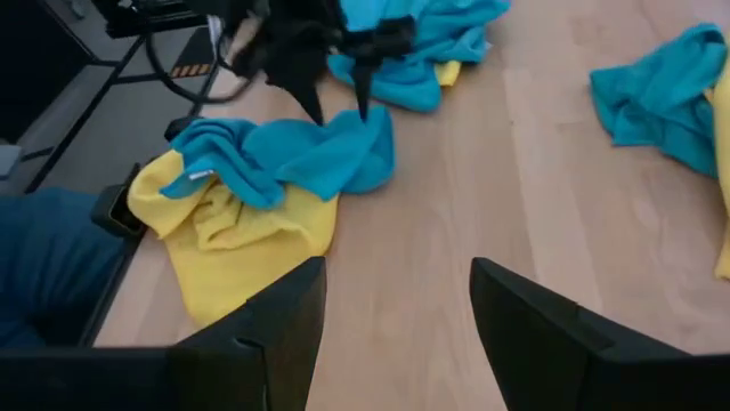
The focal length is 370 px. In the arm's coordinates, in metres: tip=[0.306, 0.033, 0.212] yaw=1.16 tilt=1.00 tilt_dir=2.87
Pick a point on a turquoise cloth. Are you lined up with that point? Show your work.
Turquoise cloth: pixel (653, 106)
Going straight down, the gripper lands at: (442, 395)
Offset right in the image ≈ 0.226 m
Offset up in the image ≈ 0.233 m
Image right, in the arm's axes = (cos(yaw), sin(yaw)) = (cos(1.16), sin(1.16)) = (0.399, 0.917)
Image up, in the arm's axes = (-sin(yaw), cos(yaw)) = (-0.917, 0.399)
Move = offset right × image right + offset up × image up = 0.226 × (0.399, 0.917) + 0.233 × (-0.917, 0.399) = (-0.123, 0.300) m
New position = tip + move = (0.306, 0.033) + (-0.123, 0.300) = (0.183, 0.333) m
Length of the move = √((-0.123)² + 0.300²) = 0.324 m
Lined up (within 0.02 m)? 0.324 ≥ 0.02, so no
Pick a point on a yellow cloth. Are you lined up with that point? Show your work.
Yellow cloth: pixel (236, 244)
Going straight down, the gripper lands at: (442, 395)
Offset right in the image ≈ -0.192 m
Offset up in the image ≈ 0.142 m
Image right, in the arm's axes = (cos(yaw), sin(yaw)) = (cos(1.16), sin(1.16)) = (0.399, 0.917)
Image up, in the arm's axes = (-sin(yaw), cos(yaw)) = (-0.917, 0.399)
Move = offset right × image right + offset up × image up = -0.192 × (0.399, 0.917) + 0.142 × (-0.917, 0.399) = (-0.207, -0.119) m
New position = tip + move = (0.306, 0.033) + (-0.207, -0.119) = (0.099, -0.086) m
Length of the move = √((-0.207)² + (-0.119)²) = 0.239 m
Lined up (within 0.02 m)? 0.239 ≥ 0.02, so no
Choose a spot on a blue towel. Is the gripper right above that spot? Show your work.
Blue towel: pixel (452, 21)
Going straight down, the gripper lands at: (442, 395)
Offset right in the image ≈ 0.061 m
Offset up in the image ≈ 0.404 m
Image right, in the arm's axes = (cos(yaw), sin(yaw)) = (cos(1.16), sin(1.16)) = (0.399, 0.917)
Image up, in the arm's axes = (-sin(yaw), cos(yaw)) = (-0.917, 0.399)
Move = offset right × image right + offset up × image up = 0.061 × (0.399, 0.917) + 0.404 × (-0.917, 0.399) = (-0.346, 0.217) m
New position = tip + move = (0.306, 0.033) + (-0.346, 0.217) = (-0.040, 0.250) m
Length of the move = √((-0.346)² + 0.217²) = 0.408 m
Lined up (within 0.02 m)? 0.408 ≥ 0.02, so no
